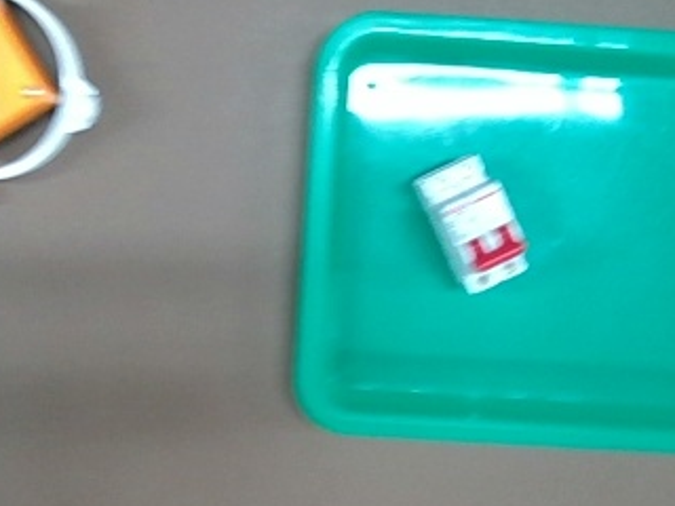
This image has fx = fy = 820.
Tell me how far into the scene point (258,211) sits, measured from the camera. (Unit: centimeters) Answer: Around 52.5 centimetres.
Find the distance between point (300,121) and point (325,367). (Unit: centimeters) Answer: It's about 15.7 centimetres.
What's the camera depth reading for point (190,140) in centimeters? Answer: Close to 51.6 centimetres.
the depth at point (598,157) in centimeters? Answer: Close to 53.1 centimetres.
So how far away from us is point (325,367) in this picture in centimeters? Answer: It's roughly 52.1 centimetres from the lens.
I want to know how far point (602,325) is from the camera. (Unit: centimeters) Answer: Approximately 54.4 centimetres.
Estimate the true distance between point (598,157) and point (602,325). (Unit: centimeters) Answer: Around 10.9 centimetres, point to point.
